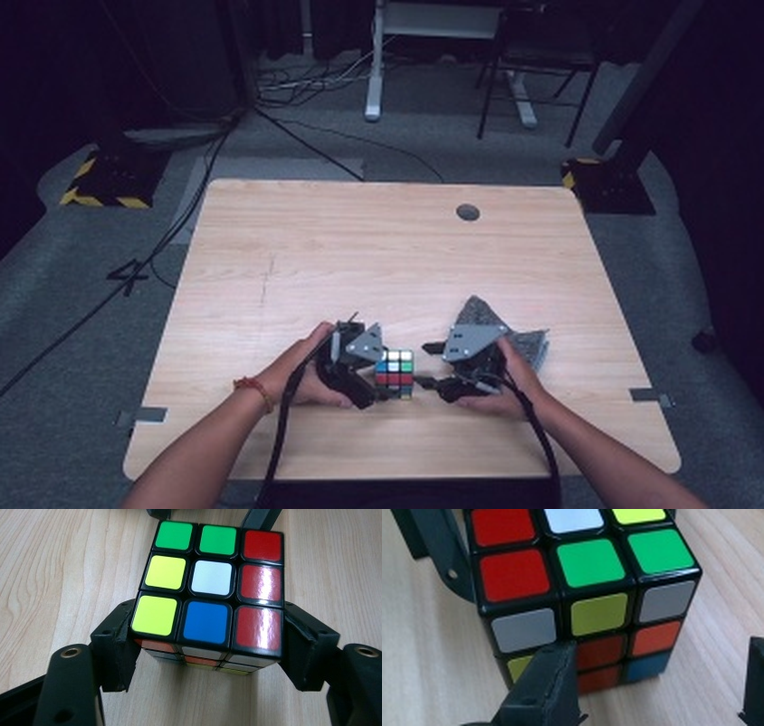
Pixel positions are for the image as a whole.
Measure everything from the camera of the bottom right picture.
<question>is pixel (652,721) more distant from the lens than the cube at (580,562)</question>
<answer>yes</answer>
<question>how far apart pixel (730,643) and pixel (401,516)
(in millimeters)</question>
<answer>approx. 124 millimeters</answer>
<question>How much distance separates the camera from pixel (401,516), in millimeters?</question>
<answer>approx. 114 millimeters</answer>
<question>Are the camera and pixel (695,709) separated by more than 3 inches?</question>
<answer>yes</answer>
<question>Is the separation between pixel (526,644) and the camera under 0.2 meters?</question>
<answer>yes</answer>
